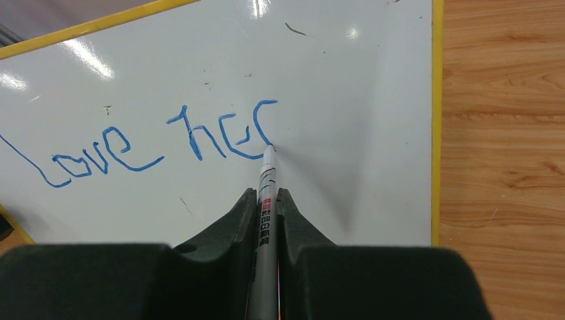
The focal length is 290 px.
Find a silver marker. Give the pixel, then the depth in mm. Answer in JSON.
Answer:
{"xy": [268, 183], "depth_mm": 149}

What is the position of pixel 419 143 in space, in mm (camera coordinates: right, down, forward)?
(92, -10, 188)

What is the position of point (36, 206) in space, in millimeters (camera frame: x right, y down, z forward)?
(-200, 39, 232)

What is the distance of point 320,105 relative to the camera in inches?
7.06

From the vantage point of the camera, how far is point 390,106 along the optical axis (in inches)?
6.97

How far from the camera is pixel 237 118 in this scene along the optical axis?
18.7cm

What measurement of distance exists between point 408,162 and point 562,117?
0.249m

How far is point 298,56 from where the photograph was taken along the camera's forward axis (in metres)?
0.166

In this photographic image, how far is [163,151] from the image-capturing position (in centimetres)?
20.3

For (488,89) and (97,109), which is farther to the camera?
(488,89)

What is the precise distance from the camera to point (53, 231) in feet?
0.799

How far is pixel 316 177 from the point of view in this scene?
0.670 feet

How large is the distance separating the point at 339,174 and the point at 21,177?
0.793ft

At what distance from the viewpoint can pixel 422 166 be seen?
0.641ft

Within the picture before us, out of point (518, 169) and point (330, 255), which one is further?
point (518, 169)

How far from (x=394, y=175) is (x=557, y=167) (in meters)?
0.223

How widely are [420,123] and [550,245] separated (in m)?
0.215

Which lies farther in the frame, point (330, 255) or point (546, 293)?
point (546, 293)
